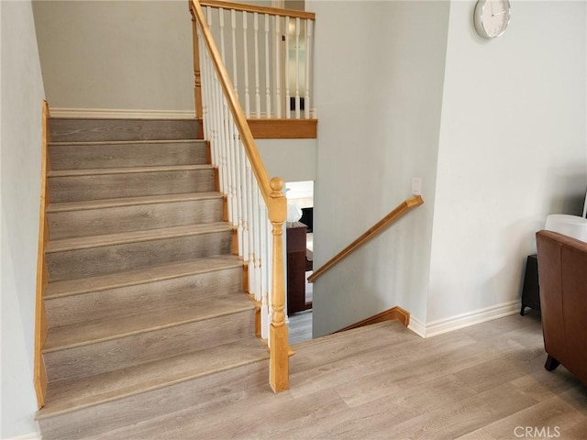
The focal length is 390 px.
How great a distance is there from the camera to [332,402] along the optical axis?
1969 mm

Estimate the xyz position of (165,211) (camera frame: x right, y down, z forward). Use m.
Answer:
(-0.88, -0.06, 2.65)

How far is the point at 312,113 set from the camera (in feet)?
12.4

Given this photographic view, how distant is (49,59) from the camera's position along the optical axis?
12.8ft

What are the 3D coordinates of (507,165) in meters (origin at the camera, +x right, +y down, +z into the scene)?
(1.47, -0.37, 2.65)

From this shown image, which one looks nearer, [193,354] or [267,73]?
[193,354]

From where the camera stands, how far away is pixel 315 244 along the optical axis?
4.15 meters

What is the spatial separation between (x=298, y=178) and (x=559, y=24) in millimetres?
2310

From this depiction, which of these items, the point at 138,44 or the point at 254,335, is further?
the point at 138,44

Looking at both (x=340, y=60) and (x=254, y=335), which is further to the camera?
(x=340, y=60)

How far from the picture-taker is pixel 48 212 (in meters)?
2.35

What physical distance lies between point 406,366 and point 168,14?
13.9 ft

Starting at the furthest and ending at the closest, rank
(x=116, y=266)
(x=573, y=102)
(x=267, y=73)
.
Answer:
(x=267, y=73)
(x=573, y=102)
(x=116, y=266)

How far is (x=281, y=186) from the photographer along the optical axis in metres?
1.85

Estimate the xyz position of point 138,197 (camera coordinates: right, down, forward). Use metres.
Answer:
(-1.11, -0.16, 2.76)

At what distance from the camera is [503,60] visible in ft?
7.97

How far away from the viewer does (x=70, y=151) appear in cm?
284

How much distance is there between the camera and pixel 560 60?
2660 millimetres

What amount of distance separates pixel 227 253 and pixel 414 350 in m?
1.38

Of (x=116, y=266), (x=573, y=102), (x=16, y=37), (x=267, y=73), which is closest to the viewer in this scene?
(x=16, y=37)

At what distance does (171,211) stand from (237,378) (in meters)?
1.23

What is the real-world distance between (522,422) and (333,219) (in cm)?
223

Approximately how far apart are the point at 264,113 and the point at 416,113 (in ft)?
6.87
